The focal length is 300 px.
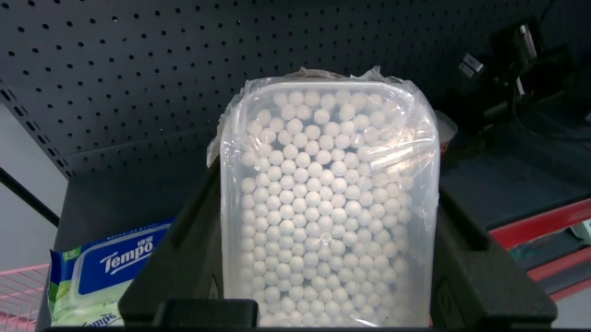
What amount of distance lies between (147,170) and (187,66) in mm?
186

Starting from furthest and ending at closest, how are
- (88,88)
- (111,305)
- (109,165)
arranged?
(109,165) > (88,88) > (111,305)

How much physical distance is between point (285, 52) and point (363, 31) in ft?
0.428

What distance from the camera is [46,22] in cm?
35.3

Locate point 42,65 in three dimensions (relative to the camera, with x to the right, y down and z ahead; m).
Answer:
(-0.314, -0.132, 0.381)

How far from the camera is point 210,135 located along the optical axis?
1.728 ft

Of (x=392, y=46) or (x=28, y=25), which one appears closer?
(x=28, y=25)

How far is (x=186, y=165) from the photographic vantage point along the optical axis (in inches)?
20.01

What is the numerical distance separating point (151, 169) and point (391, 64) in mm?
452

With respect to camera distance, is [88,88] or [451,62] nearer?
[88,88]

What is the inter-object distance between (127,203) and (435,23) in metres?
0.577

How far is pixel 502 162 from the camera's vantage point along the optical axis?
1.709ft

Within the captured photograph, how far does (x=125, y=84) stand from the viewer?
0.427 metres

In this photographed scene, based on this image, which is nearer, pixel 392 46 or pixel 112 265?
pixel 112 265

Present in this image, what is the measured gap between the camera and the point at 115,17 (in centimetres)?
36.9

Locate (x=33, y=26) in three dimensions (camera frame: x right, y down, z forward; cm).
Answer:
(-29.9, -16.8, 35.2)

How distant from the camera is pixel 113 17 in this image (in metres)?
0.370

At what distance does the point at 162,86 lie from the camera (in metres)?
0.449

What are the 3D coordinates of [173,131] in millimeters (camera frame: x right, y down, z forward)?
(-196, -65, 499)

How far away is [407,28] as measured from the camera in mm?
501

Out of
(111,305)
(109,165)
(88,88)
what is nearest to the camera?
(111,305)

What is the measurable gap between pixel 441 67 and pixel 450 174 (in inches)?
8.84

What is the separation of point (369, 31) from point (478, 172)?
295mm
